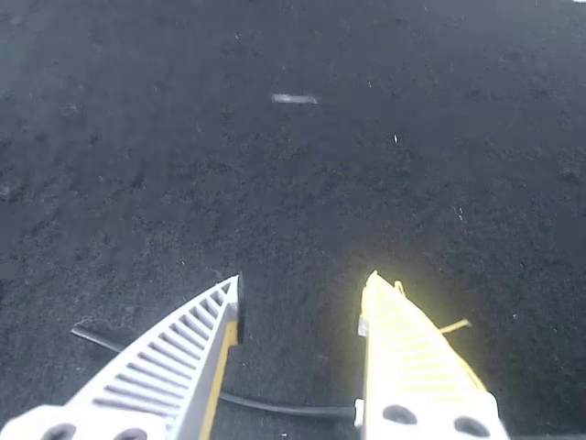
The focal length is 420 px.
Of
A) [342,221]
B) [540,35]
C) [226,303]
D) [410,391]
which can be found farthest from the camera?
[540,35]

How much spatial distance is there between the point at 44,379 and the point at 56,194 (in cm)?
10.2

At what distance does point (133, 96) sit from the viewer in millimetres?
285

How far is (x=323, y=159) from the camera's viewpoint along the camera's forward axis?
0.877 ft

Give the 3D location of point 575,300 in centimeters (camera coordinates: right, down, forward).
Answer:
(15.8, 4.7, 22.5)

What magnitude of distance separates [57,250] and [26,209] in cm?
3.4

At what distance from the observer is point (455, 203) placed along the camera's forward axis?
25.5cm

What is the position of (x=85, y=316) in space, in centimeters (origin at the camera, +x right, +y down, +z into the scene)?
(-9.6, 5.0, 20.4)

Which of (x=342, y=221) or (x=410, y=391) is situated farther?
(x=342, y=221)

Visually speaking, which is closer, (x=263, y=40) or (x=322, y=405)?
(x=322, y=405)

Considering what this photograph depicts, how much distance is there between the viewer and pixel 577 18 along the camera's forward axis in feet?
1.216

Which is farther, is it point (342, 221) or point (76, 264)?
point (342, 221)

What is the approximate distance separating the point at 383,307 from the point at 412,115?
0.223 meters

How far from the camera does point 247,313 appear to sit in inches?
8.29

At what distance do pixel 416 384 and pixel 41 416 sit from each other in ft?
0.216

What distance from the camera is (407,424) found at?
0.066m

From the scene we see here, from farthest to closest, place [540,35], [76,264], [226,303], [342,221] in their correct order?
[540,35], [342,221], [76,264], [226,303]

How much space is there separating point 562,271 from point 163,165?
9.44 inches

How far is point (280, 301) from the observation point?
0.706ft

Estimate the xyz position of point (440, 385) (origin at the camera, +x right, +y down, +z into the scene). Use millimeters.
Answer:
(29, 31, 76)

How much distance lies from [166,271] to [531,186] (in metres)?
0.229

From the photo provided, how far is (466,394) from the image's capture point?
0.074 meters

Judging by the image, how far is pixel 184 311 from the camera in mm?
107
